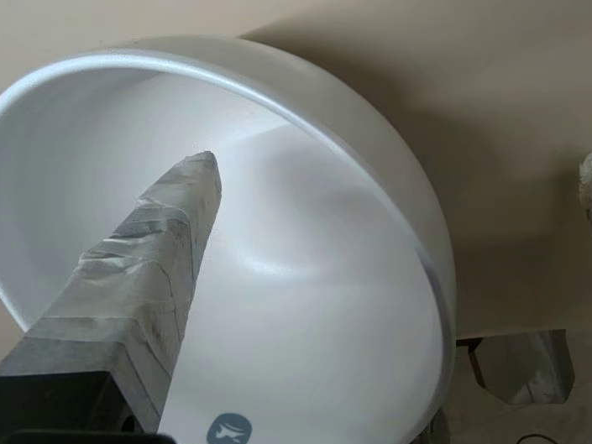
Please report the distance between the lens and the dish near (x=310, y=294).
15.0 cm.
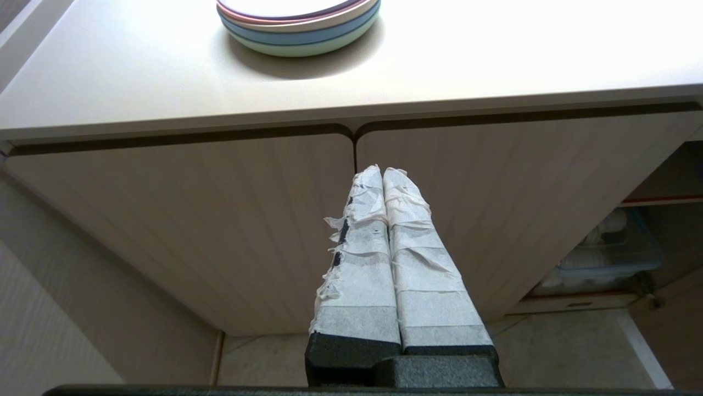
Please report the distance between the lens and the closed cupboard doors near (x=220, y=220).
54.7 cm.
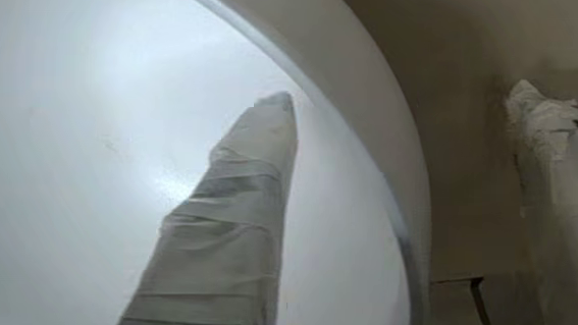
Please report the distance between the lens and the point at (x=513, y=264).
16.0 cm.
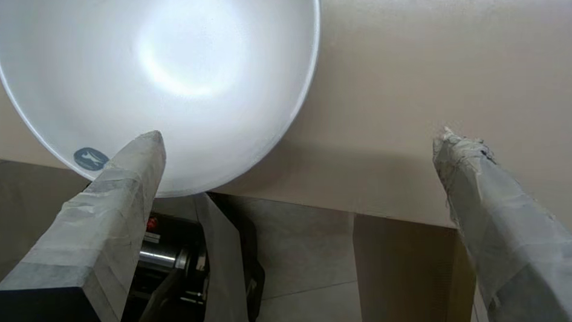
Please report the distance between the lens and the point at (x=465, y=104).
17.7 cm.
